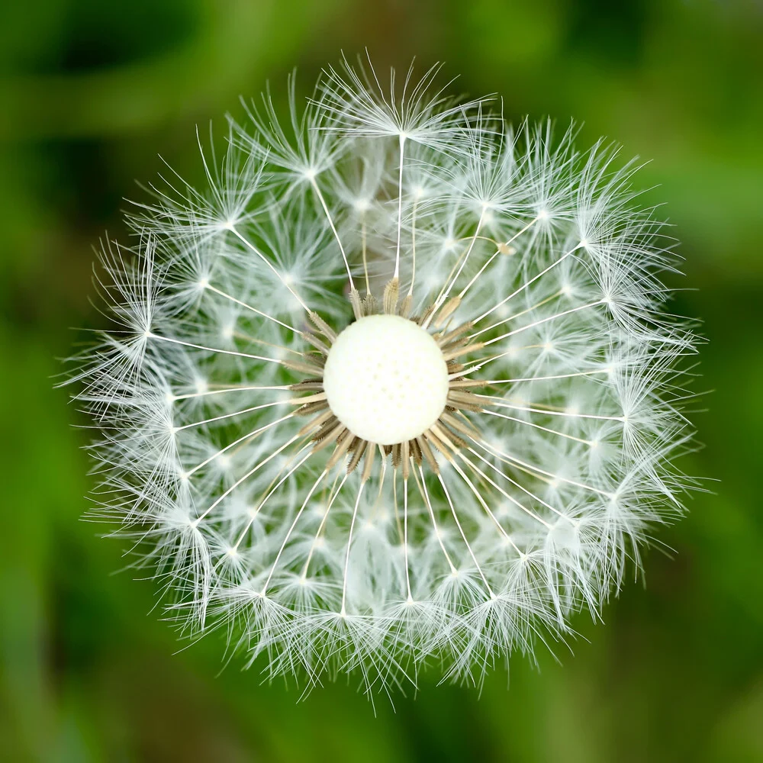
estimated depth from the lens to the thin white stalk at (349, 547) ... 7.5 cm.
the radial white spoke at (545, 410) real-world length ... 1.1 cm.
